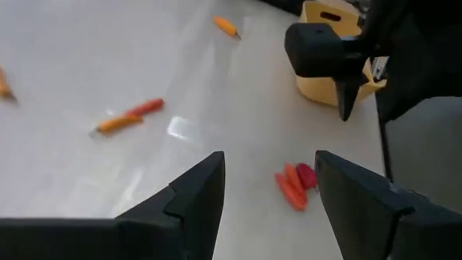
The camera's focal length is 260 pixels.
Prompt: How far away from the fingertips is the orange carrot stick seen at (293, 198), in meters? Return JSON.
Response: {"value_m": 0.251}

